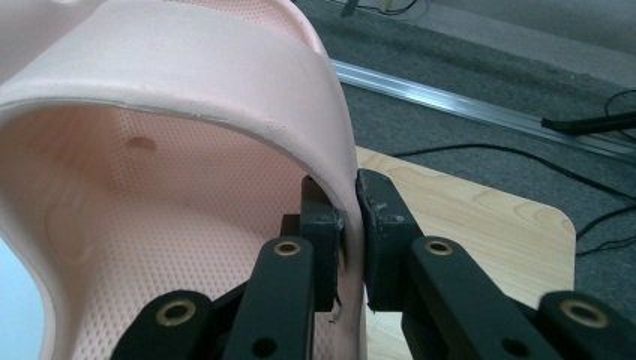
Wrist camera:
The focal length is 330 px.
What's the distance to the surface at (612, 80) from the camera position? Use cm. approx. 127.2 cm
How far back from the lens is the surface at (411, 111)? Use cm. approx. 121.3 cm
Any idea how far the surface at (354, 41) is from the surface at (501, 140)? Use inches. approx. 26.9 in
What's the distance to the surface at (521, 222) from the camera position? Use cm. approx. 33.3 cm
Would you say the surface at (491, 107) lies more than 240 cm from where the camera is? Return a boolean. false
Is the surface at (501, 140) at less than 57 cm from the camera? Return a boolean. false
